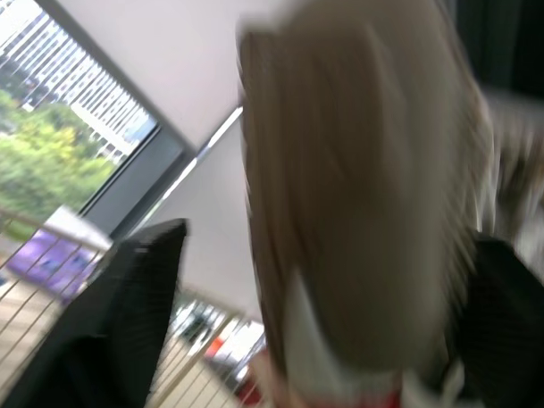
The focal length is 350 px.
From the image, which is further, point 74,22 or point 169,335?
point 74,22

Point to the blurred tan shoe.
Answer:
(348, 195)

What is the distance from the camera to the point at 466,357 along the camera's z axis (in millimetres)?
73

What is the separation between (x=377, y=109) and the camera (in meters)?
0.06

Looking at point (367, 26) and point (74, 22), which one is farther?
point (74, 22)

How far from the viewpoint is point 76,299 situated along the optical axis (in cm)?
6.6

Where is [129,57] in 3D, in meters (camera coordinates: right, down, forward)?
(-0.351, -0.363, 0.863)

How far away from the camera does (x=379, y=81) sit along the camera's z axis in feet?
0.21

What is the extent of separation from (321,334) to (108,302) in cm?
4.3

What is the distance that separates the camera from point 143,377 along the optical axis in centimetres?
7.2

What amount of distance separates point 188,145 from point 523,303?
1037 millimetres

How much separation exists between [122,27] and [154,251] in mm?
929

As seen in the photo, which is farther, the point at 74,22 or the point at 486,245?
the point at 74,22

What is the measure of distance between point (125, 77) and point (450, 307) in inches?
37.73

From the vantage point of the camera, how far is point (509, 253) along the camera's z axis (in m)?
0.07

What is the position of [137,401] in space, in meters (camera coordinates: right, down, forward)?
(-0.027, 0.039, 0.069)

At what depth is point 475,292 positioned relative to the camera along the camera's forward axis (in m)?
0.07

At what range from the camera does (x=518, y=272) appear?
0.07m
